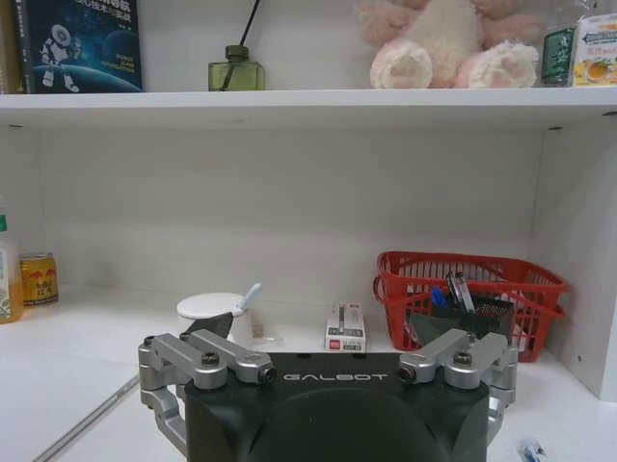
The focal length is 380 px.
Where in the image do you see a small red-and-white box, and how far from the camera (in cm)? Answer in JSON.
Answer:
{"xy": [344, 327], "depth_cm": 56.2}

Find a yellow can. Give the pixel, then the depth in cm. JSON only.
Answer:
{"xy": [39, 278], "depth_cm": 65.6}

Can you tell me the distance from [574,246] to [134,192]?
0.753 meters

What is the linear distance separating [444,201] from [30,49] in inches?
26.87

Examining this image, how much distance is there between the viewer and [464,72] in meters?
0.461

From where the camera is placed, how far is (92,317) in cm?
62.9

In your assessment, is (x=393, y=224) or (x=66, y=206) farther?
(x=66, y=206)

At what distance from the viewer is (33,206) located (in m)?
0.772

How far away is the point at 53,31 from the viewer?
0.566 metres

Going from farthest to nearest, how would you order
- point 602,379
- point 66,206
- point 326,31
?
point 66,206, point 326,31, point 602,379

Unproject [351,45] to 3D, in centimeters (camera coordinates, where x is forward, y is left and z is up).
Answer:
(64.0, -8.1, 32.0)

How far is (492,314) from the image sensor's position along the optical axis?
0.432 meters

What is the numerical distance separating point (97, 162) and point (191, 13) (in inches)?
13.44

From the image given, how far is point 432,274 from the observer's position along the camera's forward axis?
664 millimetres

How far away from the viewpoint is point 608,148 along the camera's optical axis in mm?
438

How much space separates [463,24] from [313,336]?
49.3cm

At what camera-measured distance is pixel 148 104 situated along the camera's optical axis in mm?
467

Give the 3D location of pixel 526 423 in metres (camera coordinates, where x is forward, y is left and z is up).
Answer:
(0.386, -0.230, -0.197)

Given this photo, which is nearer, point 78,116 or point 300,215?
point 78,116
